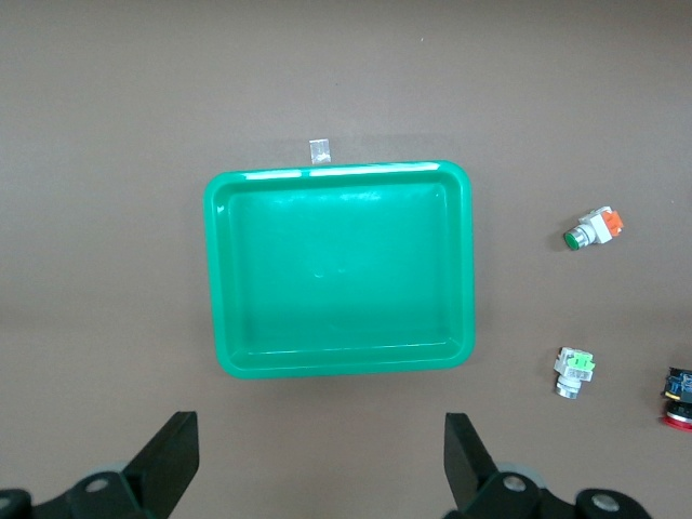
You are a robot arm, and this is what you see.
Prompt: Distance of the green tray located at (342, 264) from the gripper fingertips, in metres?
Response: 0.391 m

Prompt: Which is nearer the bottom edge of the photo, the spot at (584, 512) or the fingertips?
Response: the spot at (584, 512)

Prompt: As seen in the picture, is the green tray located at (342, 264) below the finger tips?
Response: no

